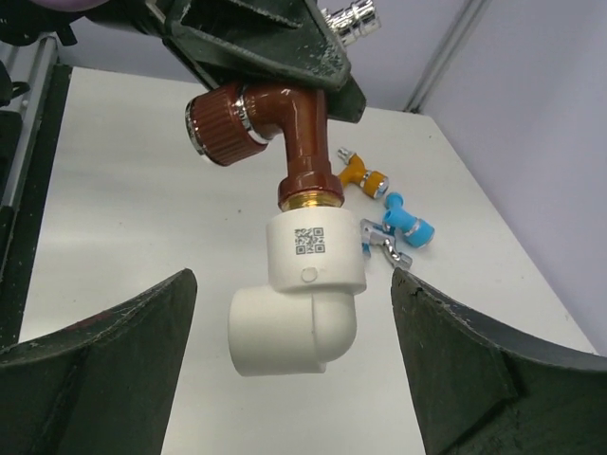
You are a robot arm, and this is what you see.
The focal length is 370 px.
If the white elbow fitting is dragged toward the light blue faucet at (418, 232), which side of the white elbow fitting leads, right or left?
right
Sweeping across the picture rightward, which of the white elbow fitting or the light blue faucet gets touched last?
the light blue faucet
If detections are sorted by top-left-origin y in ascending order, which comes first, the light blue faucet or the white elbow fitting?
the light blue faucet
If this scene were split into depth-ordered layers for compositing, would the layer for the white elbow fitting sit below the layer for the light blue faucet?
no
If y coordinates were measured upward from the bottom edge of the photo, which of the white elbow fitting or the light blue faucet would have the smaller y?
the white elbow fitting
